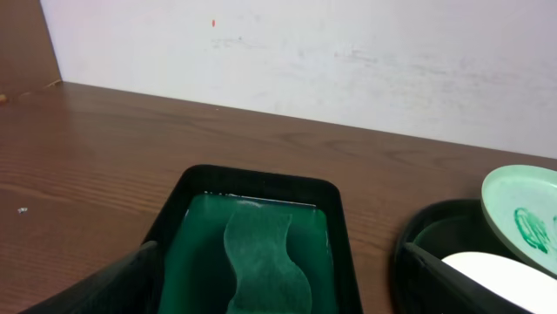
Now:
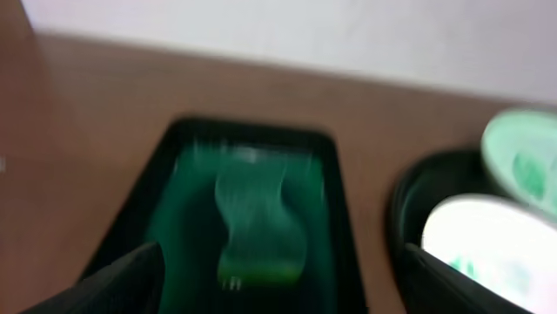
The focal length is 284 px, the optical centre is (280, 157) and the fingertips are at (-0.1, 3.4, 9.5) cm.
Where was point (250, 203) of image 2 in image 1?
[257, 250]
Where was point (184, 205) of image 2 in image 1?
[194, 254]
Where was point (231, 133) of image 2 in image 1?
[241, 182]
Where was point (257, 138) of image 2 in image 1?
[264, 188]
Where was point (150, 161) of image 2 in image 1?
[165, 209]
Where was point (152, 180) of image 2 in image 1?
[165, 227]
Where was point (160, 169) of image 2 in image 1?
[173, 216]
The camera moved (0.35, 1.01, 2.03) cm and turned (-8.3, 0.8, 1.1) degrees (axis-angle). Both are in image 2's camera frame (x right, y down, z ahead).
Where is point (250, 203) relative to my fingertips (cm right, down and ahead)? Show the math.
In image 1: (257, 250)
Lens distortion: small
With the camera's turn undone = (257, 250) rotated by (8.3, -0.8, -1.1) degrees = (255, 207)
Shift in x = 255 - 250 = 5 px, too small to triangulate
Depth by eye ≈ 28.7 cm
Right of the camera = (x - centre x) × depth / focal length = (250 - 280) × 28.7 / 284 = -3.0 cm
Down from the camera = (y - centre y) × depth / focal length = (203 - 157) × 28.7 / 284 = 4.6 cm
From the fingertips = (right, down, depth) - fingertips = (-3.0, 4.6, 28.7) - (-0.1, 3.4, 9.5) = (-2.9, 1.2, 19.2) cm
Is that point where the fingertips would close? no
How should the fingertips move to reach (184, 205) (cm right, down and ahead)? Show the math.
In image 1: (194, 254)
Lens distortion: small
With the camera's turn undone = (194, 254) rotated by (8.3, -0.8, -1.1) degrees = (194, 212)
Shift in x = 194 - 184 = 10 px
Pixels from centre = 194 - 280 = -86 px
Depth = (focal length × move right - pixels from centre × move ahead) / shift = (284 × 0.35 - (-86) × 2.03) / 10 = (99.4 - (-174.58)) / 10 = 273.98 / 10 = 27.4 cm
Right of the camera = (x - centre x) × depth / focal length = (184 - 280) × 27.4 / 284 = -9.3 cm
Down from the camera = (y - centre y) × depth / focal length = (205 - 157) × 27.4 / 284 = 4.6 cm
From the fingertips = (right, down, depth) - fingertips = (-9.3, 4.6, 27.4) - (-0.1, 3.4, 9.5) = (-9.2, 1.2, 17.9) cm
Is that point where the fingertips would close? no
